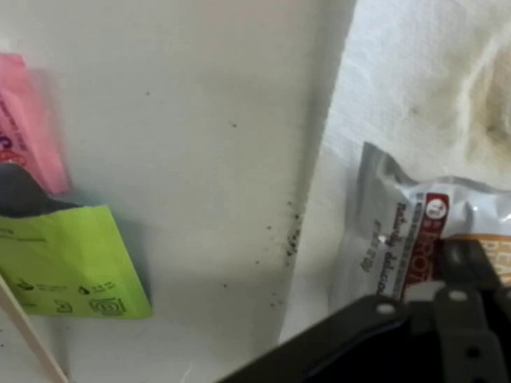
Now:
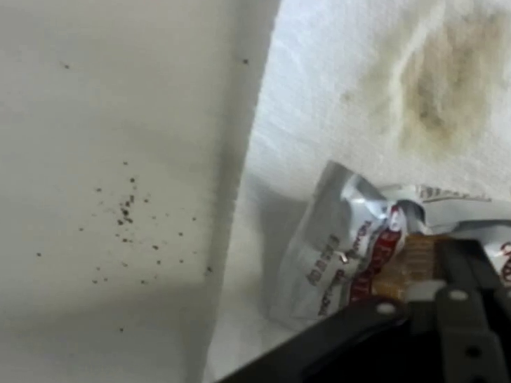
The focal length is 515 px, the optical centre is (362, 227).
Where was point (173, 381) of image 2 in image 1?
hidden
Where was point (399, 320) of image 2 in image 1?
on the gripper
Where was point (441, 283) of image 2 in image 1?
on the gripper
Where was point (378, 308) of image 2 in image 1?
on the gripper
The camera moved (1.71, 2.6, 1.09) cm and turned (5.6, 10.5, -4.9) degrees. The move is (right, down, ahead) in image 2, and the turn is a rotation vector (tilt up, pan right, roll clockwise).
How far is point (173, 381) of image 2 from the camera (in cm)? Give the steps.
In image 1: hidden, so can't triangulate
Depth by eye ~ 18.9 cm
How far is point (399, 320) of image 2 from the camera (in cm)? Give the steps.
In image 1: it moves with the camera, so can't triangulate
Depth by eye ~ 12.1 cm
